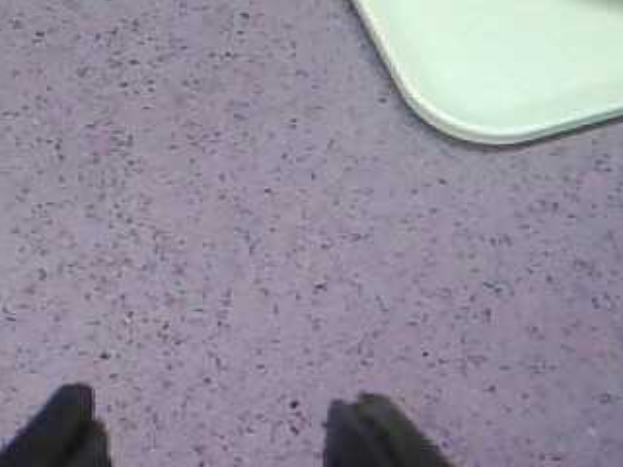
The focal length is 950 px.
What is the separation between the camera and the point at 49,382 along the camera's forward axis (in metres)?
0.284

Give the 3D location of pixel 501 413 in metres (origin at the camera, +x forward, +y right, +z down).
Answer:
(0.293, 0.057, 0.054)

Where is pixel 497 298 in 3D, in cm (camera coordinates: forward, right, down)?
(31.4, 6.0, 2.1)

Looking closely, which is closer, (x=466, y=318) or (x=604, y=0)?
(x=466, y=318)

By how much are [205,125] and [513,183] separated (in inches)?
4.31

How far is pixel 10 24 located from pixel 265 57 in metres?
0.098

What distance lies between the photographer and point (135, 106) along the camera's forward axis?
13.40 inches

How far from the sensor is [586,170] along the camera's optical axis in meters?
0.344

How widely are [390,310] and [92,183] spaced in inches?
4.29

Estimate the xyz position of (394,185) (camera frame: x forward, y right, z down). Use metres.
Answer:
(0.333, 0.028, -0.016)

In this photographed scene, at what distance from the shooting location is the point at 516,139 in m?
0.342

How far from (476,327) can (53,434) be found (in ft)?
0.728

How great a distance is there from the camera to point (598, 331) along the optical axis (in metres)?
0.311

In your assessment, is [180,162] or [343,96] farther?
[343,96]

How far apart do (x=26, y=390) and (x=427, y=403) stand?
0.397 ft

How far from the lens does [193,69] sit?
0.352 meters

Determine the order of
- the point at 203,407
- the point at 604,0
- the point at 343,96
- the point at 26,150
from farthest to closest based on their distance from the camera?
the point at 604,0
the point at 343,96
the point at 26,150
the point at 203,407

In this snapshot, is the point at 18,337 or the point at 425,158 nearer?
the point at 18,337

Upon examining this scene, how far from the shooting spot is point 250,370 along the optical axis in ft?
0.959

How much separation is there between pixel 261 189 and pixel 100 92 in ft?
0.234

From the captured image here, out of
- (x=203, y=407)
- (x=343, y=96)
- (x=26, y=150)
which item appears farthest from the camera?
(x=343, y=96)

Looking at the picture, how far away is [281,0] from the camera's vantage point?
1.222 feet

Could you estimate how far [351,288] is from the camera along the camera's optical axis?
1.019ft
